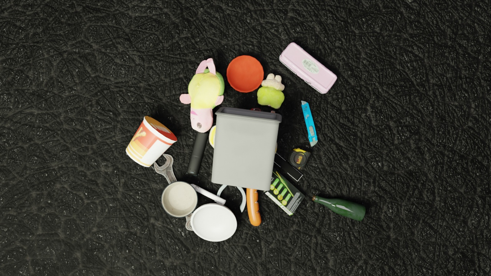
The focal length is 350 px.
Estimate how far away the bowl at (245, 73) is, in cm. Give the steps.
Edge pixels: (226, 73), (263, 73)
True size ≈ 12.5 cm
Apparent size = 263 − 226 = 37 px
Distance = focal length × true size ÷ apparent size = 350 × 12.5 ÷ 37 = 118.2 cm
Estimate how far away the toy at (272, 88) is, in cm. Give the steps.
Edge pixels: (271, 73), (271, 107)
True size ≈ 11.4 cm
Apparent size = 107 − 73 = 34 px
Distance = focal length × true size ÷ apparent size = 350 × 11.4 ÷ 34 = 117.4 cm
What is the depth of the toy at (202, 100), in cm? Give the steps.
Edge pixels: (211, 58), (202, 132)
True size ≈ 24.2 cm
Apparent size = √((211 − 202)² + (132 − 58)²) = 75 px
Distance = focal length × true size ÷ apparent size = 350 × 24.2 ÷ 75 = 112.9 cm
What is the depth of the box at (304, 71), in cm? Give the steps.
Edge pixels: (284, 49), (331, 87)
True size ≈ 20.2 cm
Apparent size = √((331 − 284)² + (87 − 49)²) = 60 px
Distance = focal length × true size ÷ apparent size = 350 × 20.2 ÷ 60 = 117.8 cm
